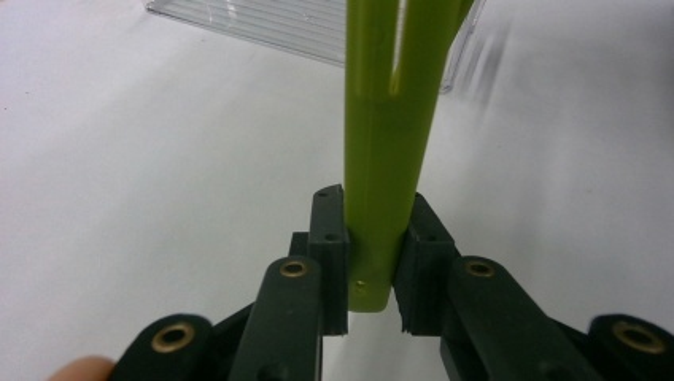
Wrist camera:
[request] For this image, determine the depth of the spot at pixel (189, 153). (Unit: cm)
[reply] 19.6
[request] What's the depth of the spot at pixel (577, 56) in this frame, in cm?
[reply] 26.3
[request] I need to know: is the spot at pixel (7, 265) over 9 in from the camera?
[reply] no
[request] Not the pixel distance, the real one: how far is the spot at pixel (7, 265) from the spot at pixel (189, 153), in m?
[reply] 0.094
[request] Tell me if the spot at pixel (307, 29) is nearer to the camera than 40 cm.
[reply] yes
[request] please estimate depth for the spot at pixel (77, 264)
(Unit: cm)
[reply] 15.4
